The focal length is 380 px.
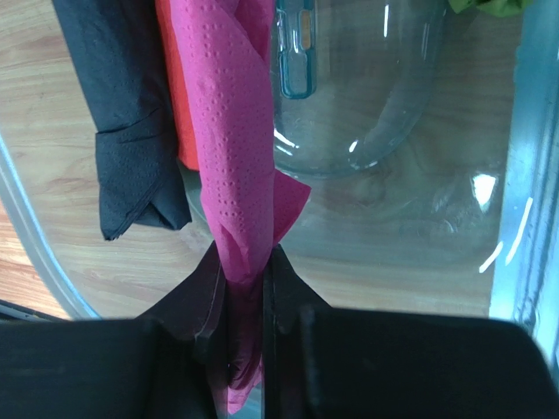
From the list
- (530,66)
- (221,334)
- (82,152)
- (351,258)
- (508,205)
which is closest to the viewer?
(221,334)

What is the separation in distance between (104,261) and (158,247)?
7.1 centimetres

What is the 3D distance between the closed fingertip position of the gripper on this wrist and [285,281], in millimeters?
50

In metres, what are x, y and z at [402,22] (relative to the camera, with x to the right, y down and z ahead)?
(0.045, -0.069, 0.141)

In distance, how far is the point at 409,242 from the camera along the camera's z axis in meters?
0.184

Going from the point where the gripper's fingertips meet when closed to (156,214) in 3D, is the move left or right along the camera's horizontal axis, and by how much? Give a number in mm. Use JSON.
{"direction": "left", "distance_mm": 48}

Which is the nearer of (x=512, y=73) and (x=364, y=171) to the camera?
(x=512, y=73)

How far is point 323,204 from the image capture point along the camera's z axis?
19.2cm

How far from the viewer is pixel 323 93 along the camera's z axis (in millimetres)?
164

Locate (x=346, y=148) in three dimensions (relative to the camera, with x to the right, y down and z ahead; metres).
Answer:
(0.030, -0.027, 0.173)

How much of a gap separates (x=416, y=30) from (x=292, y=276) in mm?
102

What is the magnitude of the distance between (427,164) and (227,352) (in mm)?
111

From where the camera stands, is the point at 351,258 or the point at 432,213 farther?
the point at 351,258

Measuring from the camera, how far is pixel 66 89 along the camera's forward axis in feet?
0.735

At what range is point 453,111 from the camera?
15.0 centimetres

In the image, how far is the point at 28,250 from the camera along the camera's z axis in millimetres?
346

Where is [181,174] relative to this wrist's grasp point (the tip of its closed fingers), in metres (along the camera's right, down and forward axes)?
(-0.040, -0.036, 0.058)

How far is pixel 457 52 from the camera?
140 millimetres

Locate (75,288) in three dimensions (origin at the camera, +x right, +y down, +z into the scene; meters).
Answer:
(-0.196, 0.076, 0.342)

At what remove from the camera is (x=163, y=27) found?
0.487ft

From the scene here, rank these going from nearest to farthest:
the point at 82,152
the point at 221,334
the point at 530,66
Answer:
the point at 221,334, the point at 530,66, the point at 82,152

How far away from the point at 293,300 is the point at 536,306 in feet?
0.460

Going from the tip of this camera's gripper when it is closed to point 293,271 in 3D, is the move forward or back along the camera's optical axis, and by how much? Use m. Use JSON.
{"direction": "back", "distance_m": 0.038}

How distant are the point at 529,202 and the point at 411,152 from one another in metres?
0.048

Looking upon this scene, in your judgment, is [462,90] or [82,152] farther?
[82,152]

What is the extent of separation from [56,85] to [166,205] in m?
0.124

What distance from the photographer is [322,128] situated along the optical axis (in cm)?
17.3
